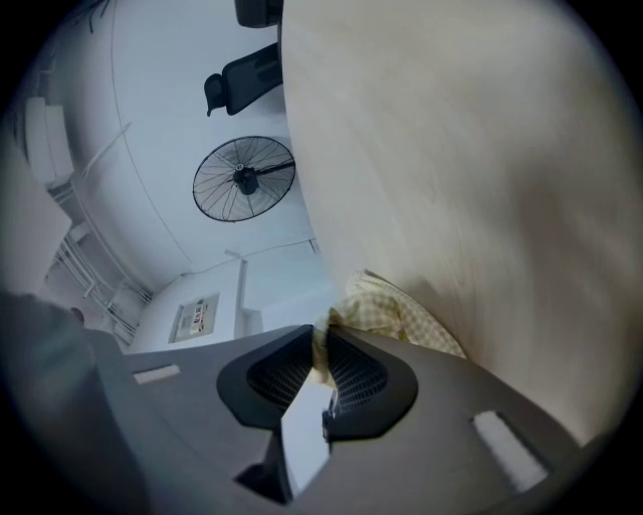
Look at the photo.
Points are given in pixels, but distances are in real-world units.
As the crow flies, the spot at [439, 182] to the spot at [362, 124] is 9.6 cm.
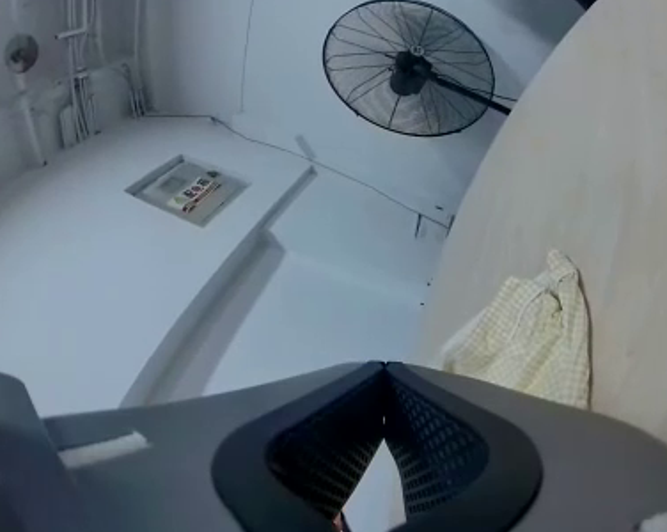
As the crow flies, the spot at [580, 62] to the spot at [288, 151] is 166.8 cm.
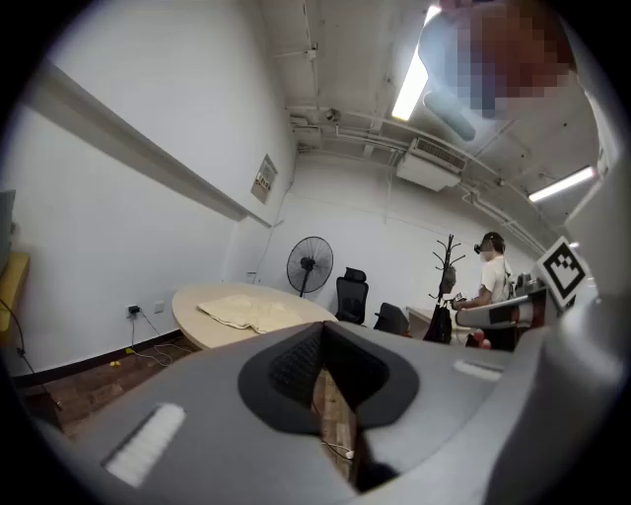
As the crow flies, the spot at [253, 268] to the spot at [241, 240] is 58.2 cm.
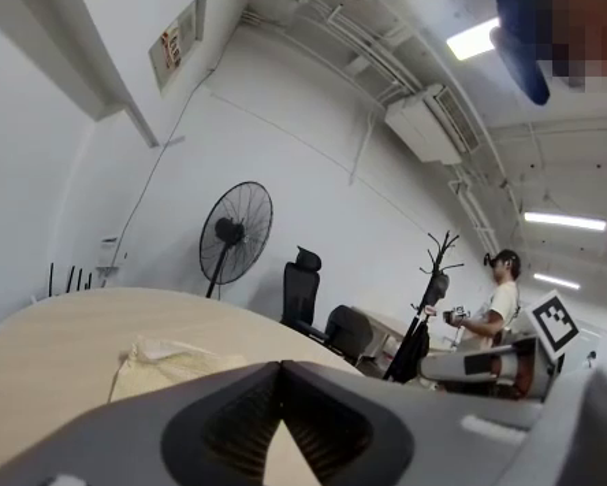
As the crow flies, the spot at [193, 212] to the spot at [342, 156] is 155.6 cm.
